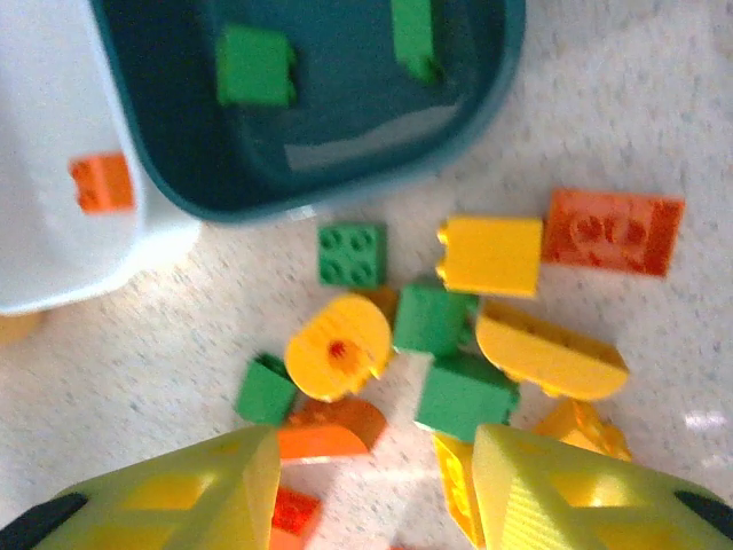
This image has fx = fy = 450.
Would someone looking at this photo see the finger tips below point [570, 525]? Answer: no
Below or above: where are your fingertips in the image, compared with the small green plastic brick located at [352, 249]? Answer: below
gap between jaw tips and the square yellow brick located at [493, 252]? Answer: 12 cm
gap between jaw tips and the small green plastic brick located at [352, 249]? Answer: 14 cm
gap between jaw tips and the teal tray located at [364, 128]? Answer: 17 cm
